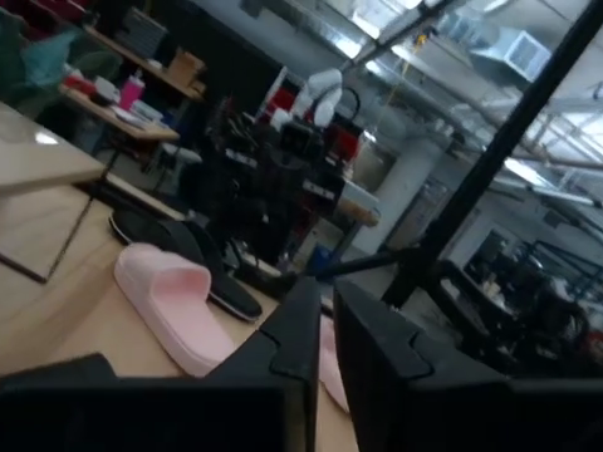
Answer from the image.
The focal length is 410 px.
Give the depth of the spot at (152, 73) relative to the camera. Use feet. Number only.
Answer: 11.6
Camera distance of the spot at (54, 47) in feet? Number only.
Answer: 1.6
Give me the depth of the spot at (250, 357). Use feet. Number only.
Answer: 0.2
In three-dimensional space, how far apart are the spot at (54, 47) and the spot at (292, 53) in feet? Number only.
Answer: 15.2
